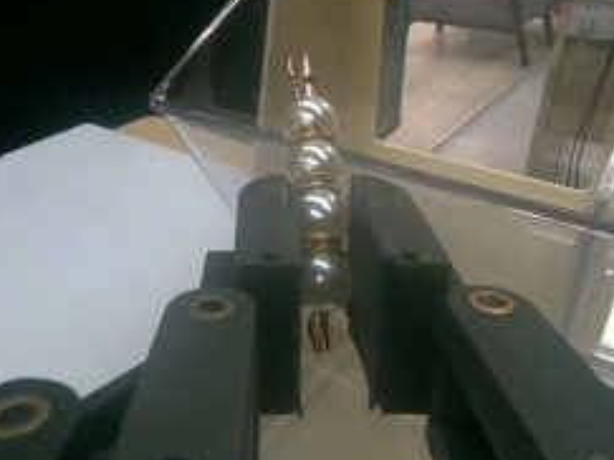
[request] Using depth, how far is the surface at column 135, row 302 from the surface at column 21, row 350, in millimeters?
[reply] It comes to 81 millimeters.
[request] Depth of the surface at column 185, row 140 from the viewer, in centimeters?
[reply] 18.1 centimeters or so.
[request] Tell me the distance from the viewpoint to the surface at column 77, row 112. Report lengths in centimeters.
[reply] Looks like 127.3 centimeters.
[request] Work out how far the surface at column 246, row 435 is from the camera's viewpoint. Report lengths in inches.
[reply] Depth: 2.1 inches.
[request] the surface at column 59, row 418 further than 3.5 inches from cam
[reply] no
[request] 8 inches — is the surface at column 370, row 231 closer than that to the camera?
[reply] yes
